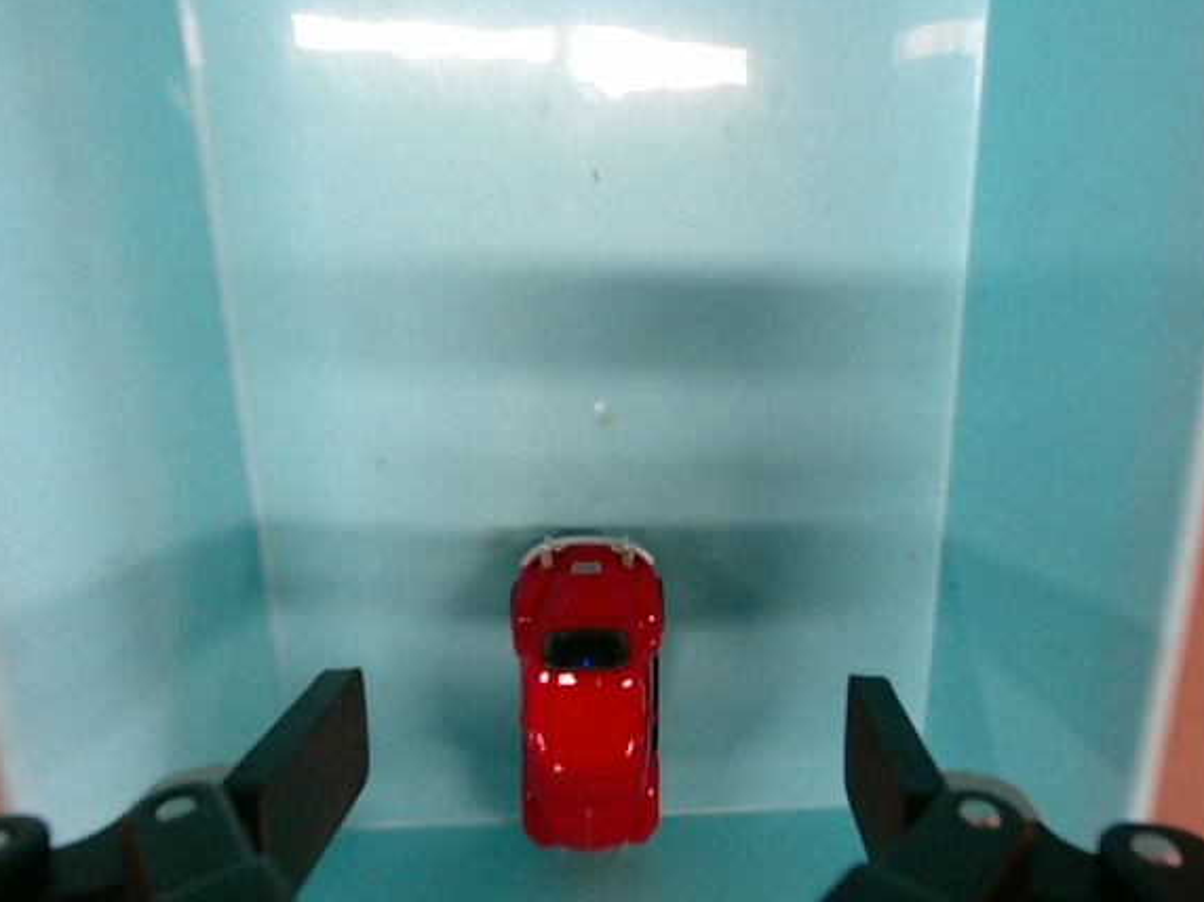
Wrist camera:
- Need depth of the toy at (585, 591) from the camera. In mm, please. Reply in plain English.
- Measured from the camera, the toy at (585, 591) is 232 mm away.
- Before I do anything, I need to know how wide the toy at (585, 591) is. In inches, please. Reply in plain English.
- The breadth of the toy at (585, 591) is about 1.5 in.
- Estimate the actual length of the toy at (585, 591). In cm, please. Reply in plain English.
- The object referred to as the toy at (585, 591) is roughly 9.0 cm long.
